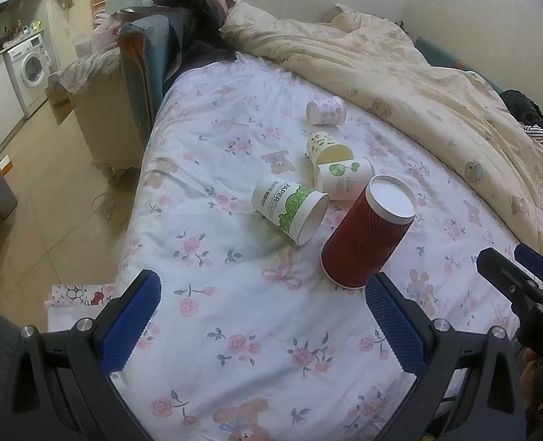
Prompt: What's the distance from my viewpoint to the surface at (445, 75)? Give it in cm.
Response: 65.7 cm.

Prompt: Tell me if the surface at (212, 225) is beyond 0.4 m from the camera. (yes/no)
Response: No.

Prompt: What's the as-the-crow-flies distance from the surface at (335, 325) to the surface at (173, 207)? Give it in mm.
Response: 250 mm.

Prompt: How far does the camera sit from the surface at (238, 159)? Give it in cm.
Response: 39.1 cm.

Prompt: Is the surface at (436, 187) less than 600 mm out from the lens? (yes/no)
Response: Yes.

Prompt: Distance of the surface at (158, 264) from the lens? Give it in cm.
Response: 25.3 cm.

